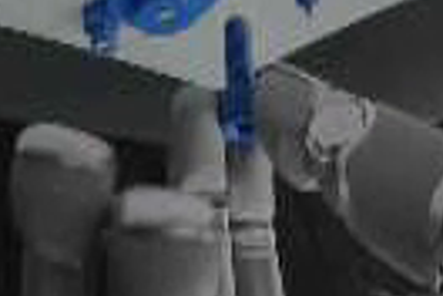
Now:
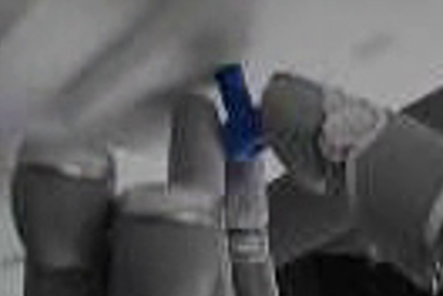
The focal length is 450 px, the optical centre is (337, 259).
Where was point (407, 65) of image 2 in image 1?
out of view
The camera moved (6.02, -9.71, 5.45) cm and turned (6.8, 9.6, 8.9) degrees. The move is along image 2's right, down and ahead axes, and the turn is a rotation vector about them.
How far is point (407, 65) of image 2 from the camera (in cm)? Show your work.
In image 1: out of view, so can't triangulate
Estimated depth ≈ 19.1 cm
